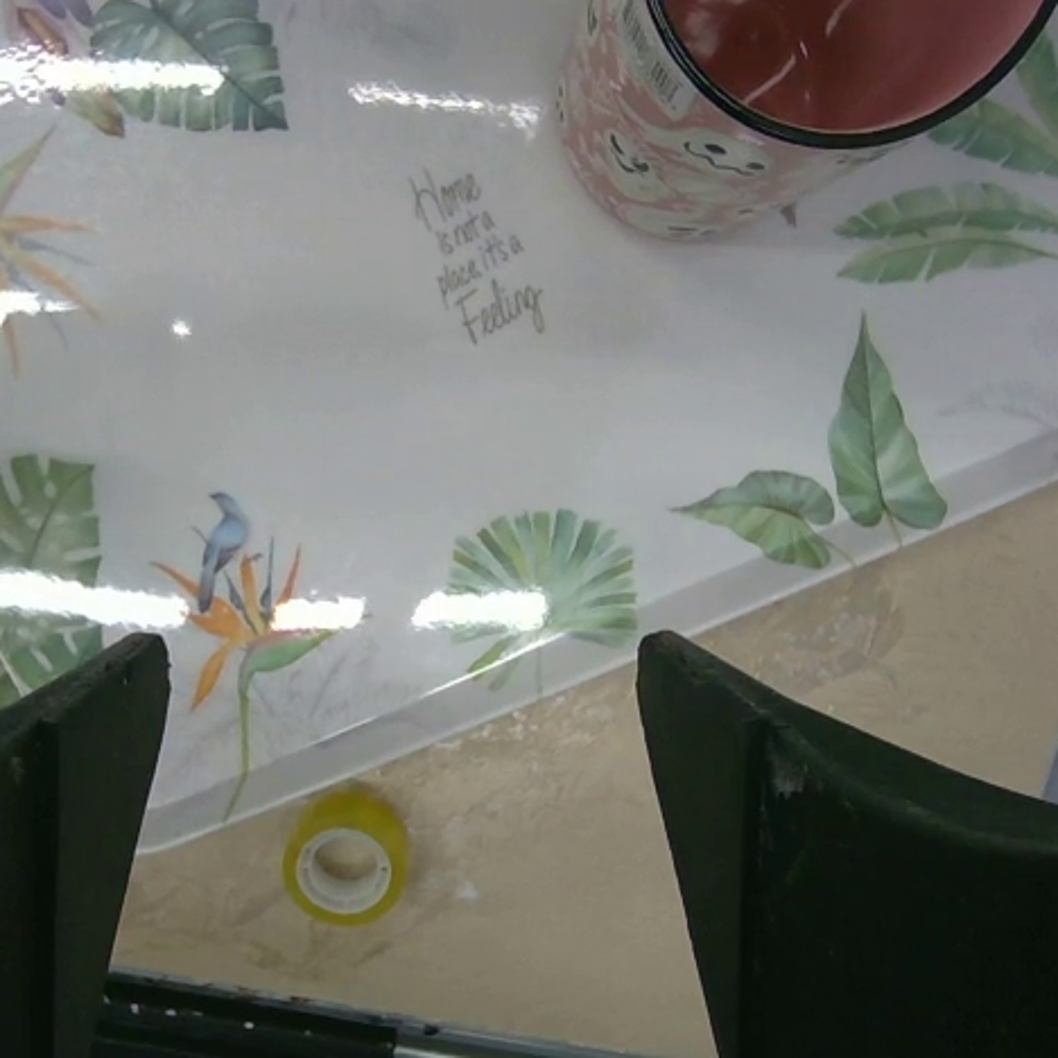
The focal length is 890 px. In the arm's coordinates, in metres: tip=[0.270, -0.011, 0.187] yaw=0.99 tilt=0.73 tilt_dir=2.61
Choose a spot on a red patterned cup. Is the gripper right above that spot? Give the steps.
Red patterned cup: pixel (706, 111)
Going straight down, the gripper lands at: (426, 519)
Offset right in the image ≈ 0.060 m
Offset up in the image ≈ 0.099 m
Image right, in the arm's axes = (cos(yaw), sin(yaw)) = (cos(0.99), sin(0.99)) = (0.549, 0.836)
Image up, in the arm's axes = (-sin(yaw), cos(yaw)) = (-0.836, 0.549)
Move = offset right · image right + offset up · image up = 0.060 · (0.549, 0.836) + 0.099 · (-0.836, 0.549) = (-0.050, 0.105) m
Target = tip + move = (0.270, -0.011) + (-0.050, 0.105) = (0.220, 0.094) m
Distance to move = √((-0.050)² + 0.105²) = 0.116 m
Lined up (within 0.02 m)? 0.116 ≥ 0.02, so no
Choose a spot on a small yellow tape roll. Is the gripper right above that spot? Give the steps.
Small yellow tape roll: pixel (351, 814)
Going straight down, the gripper lands at: (426, 519)
Offset right in the image ≈ -0.028 m
Offset up in the image ≈ -0.112 m
Image right, in the arm's axes = (cos(yaw), sin(yaw)) = (cos(0.99), sin(0.99)) = (0.549, 0.836)
Image up, in the arm's axes = (-sin(yaw), cos(yaw)) = (-0.836, 0.549)
Move = offset right · image right + offset up · image up = -0.028 · (0.549, 0.836) + (-0.112) · (-0.836, 0.549) = (0.078, -0.085) m
Target = tip + move = (0.270, -0.011) + (0.078, -0.085) = (0.348, -0.096) m
Distance to move = √(0.078² + (-0.085)²) = 0.115 m
Lined up (within 0.02 m)? 0.115 ≥ 0.02, so no
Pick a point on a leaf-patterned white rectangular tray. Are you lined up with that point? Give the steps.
Leaf-patterned white rectangular tray: pixel (224, 326)
Going straight down, the gripper lands at: (426, 519)
Offset right in the image ≈ -0.069 m
Offset up in the image ≈ 0.066 m
Image right, in the arm's axes = (cos(yaw), sin(yaw)) = (cos(0.99), sin(0.99)) = (0.549, 0.836)
Image up, in the arm's axes = (-sin(yaw), cos(yaw)) = (-0.836, 0.549)
Move = offset right · image right + offset up · image up = -0.069 · (0.549, 0.836) + 0.066 · (-0.836, 0.549) = (-0.093, -0.021) m
Target = tip + move = (0.270, -0.011) + (-0.093, -0.021) = (0.177, -0.032) m
Distance to move = √((-0.093)² + (-0.021)²) = 0.095 m
Lined up (within 0.02 m)? 0.095 ≥ 0.02, so no
